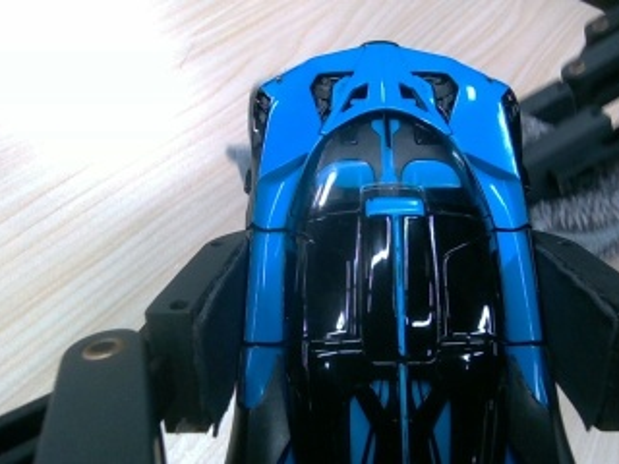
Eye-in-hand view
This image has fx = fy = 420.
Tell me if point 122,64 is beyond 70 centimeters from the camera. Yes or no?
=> no
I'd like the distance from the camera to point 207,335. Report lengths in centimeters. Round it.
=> roughly 7 centimeters
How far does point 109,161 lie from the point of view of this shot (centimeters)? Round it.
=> roughly 25 centimeters
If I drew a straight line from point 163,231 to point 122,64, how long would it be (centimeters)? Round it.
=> roughly 14 centimeters
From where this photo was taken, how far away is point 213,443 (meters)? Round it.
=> roughly 0.17 meters
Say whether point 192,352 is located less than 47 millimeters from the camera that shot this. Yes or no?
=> no
